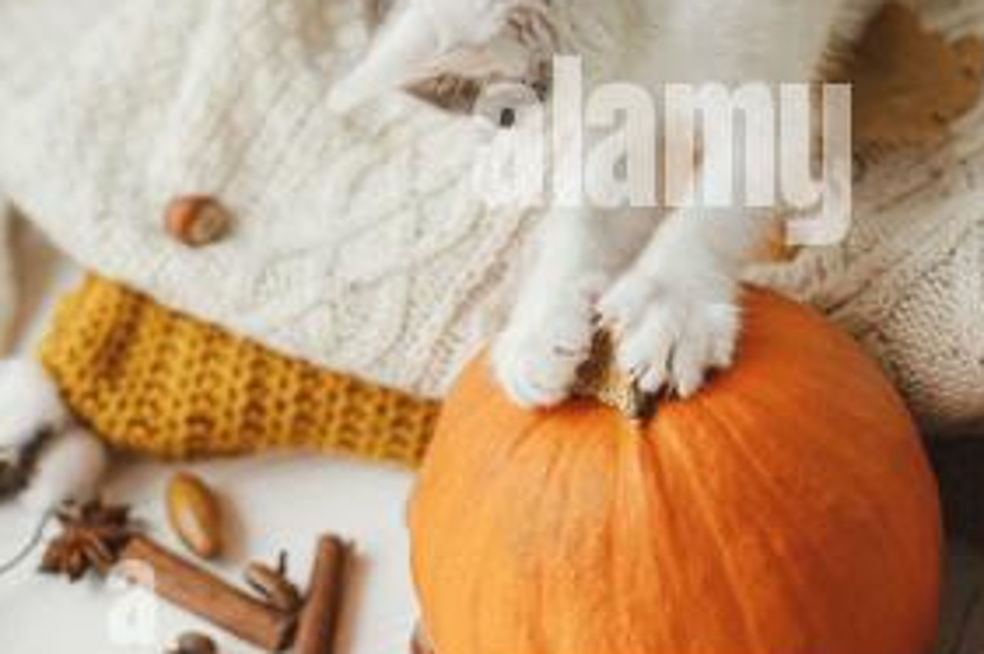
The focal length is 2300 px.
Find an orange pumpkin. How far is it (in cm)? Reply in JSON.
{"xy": [684, 522], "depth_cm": 62.4}
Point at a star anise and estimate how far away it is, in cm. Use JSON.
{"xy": [85, 540], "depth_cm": 74.0}
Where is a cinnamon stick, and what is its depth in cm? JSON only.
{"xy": [204, 596], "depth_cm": 72.4}
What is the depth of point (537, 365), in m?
0.649
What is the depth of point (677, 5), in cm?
67.8
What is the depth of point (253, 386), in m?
0.764
